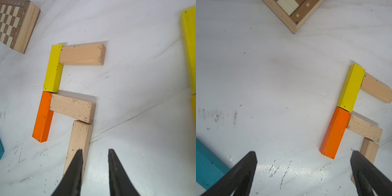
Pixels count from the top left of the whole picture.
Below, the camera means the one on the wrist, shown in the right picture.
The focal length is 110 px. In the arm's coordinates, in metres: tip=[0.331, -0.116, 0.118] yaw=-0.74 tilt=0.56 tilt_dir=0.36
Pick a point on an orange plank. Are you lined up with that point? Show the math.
Orange plank: at (335, 133)
Where the gripper would land: (287, 127)
Offset right in the image ≈ 0.088 m
Offset up in the image ≈ -0.013 m
Image right, in the arm's axes = (cos(yaw), sin(yaw)) = (cos(-0.74), sin(-0.74)) = (0.738, -0.674)
Image up, in the arm's axes = (-sin(yaw), cos(yaw)) = (0.674, 0.738)
Move = offset right * image right + offset up * image up = 0.088 * (0.738, -0.674) + (-0.013) * (0.674, 0.738) = (0.056, -0.069) m
New position = tip + move = (0.331, -0.116) + (0.056, -0.069) = (0.387, -0.185) m
Length of the move = sqrt(0.056^2 + (-0.069)^2) = 0.089 m
Lined up (within 0.02 m)? 0.089 >= 0.02, so no
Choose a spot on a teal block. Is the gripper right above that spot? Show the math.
Teal block: at (198, 162)
Where the gripper would land: (287, 127)
Offset right in the image ≈ -0.125 m
Offset up in the image ≈ -0.035 m
Image right, in the arm's axes = (cos(yaw), sin(yaw)) = (cos(-0.74), sin(-0.74)) = (0.738, -0.674)
Image up, in the arm's axes = (-sin(yaw), cos(yaw)) = (0.674, 0.738)
Move = offset right * image right + offset up * image up = -0.125 * (0.738, -0.674) + (-0.035) * (0.674, 0.738) = (-0.116, 0.058) m
New position = tip + move = (0.331, -0.116) + (-0.116, 0.058) = (0.215, -0.058) m
Length of the move = sqrt((-0.116)^2 + 0.058^2) = 0.130 m
Lined up (within 0.02 m)? 0.130 >= 0.02, so no
